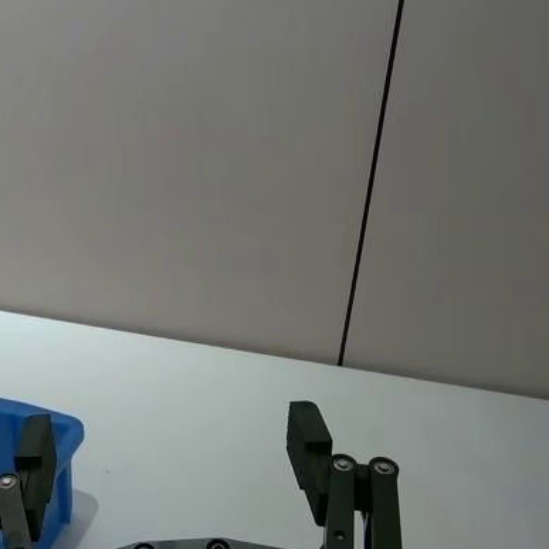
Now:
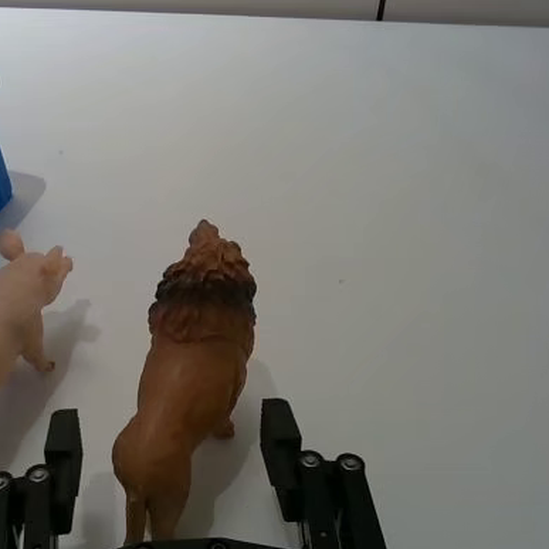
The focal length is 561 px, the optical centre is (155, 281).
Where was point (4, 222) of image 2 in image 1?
[69, 538]
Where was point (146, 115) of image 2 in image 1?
[172, 440]
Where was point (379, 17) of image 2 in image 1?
[339, 362]
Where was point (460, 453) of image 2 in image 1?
out of view
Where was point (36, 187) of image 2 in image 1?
[90, 506]
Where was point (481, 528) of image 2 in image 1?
out of view
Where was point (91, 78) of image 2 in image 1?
[123, 398]
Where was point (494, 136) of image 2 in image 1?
[437, 485]
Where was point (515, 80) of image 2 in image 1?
[445, 433]
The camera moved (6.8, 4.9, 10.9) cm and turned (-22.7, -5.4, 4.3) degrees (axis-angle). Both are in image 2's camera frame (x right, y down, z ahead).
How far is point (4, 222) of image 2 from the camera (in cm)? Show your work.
Same point in image 1: (69, 538)
Lens distortion: small
Corrected for the turn = (69, 538) rotated by (22.7, 5.4, -4.3) degrees = (138, 302)
Shift in x = 138 - 4 = 134 px
Pixels from centre = 138 - 155 = -17 px
Depth = (focal length * move right - pixels from centre * move ahead) / shift = (561 * 6.8 - (-17) * 10.9) / 134 = (3814.8 - (-185.3)) / 134 = 4000.1 / 134 = 29.9 cm
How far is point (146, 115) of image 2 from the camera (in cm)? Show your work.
Same point in image 1: (172, 440)
Lens distortion: small
Corrected for the turn = (172, 440) rotated by (22.7, 5.4, -4.3) degrees = (228, 210)
Shift in y = 210 - 115 = 95 px
Pixels from centre = 210 - 281 = -71 px
Depth = (focal length * move down - pixels from centre * move ahead) / shift = (561 * 4.9 - (-71) * 10.9) / 95 = (2748.9 - (-773.9)) / 95 = 3522.8 / 95 = 37.1 cm
